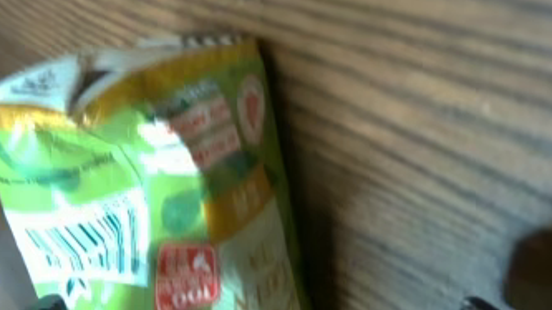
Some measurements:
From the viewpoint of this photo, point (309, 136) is 0.125 meters away.
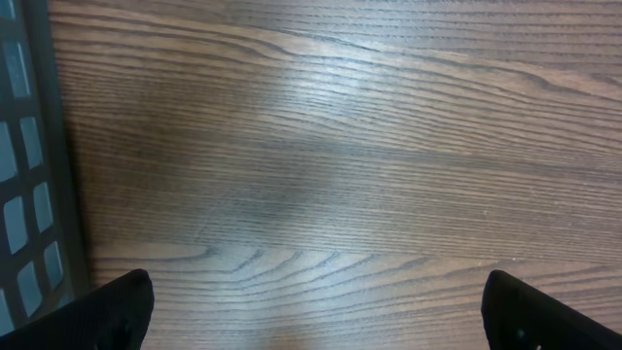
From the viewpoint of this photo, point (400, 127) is 0.239 meters away.
